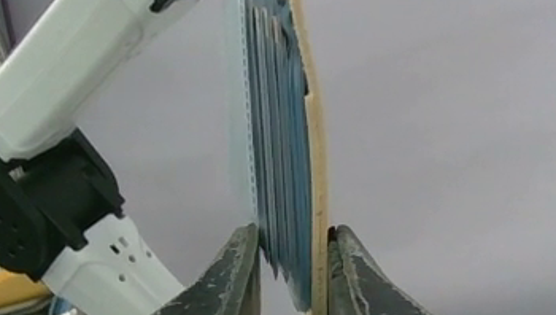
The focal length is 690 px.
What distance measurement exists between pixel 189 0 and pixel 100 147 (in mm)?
416

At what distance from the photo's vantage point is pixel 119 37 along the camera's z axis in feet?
1.335

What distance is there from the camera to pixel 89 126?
781 mm

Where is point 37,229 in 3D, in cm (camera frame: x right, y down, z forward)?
(-16.0, 4.8, 46.2)

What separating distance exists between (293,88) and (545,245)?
2.364ft

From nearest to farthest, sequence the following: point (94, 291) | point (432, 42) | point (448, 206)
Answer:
point (94, 291) < point (432, 42) < point (448, 206)

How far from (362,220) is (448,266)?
0.117m

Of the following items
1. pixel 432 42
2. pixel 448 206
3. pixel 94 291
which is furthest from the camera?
pixel 448 206

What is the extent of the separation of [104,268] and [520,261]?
0.510 m

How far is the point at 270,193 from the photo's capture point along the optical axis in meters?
0.155

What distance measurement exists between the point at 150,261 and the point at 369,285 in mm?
427

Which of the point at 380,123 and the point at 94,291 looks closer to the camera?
the point at 94,291

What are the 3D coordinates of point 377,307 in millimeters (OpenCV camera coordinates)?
(14, 21, 96)

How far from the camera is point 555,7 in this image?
27.54 inches

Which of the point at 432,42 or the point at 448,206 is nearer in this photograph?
the point at 432,42

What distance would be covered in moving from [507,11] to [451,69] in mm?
81

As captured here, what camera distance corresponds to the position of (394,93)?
742 millimetres

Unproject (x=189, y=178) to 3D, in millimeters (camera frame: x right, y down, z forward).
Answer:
(-100, 24, 789)

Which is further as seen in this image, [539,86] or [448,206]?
[448,206]

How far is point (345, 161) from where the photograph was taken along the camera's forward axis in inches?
30.36

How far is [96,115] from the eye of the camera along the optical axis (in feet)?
2.545

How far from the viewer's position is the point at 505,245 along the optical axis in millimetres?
786

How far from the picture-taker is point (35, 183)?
1.562 ft
